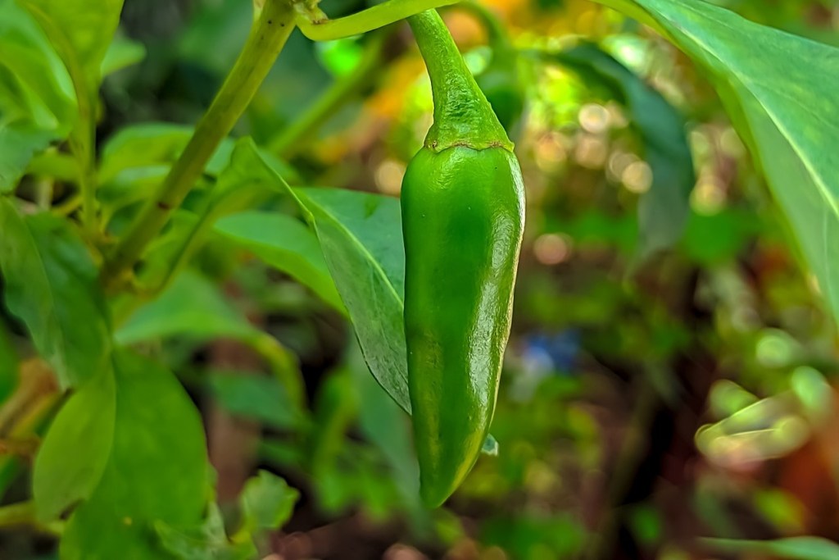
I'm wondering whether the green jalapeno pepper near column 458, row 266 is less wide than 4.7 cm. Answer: yes
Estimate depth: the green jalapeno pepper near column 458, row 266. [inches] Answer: 8.2 in
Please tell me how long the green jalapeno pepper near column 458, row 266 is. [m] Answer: 0.085 m
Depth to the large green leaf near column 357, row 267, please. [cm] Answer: 23.9 cm
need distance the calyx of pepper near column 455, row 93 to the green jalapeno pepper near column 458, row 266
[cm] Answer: 3.1 cm
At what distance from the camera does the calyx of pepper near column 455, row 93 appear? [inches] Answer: 8.3 in
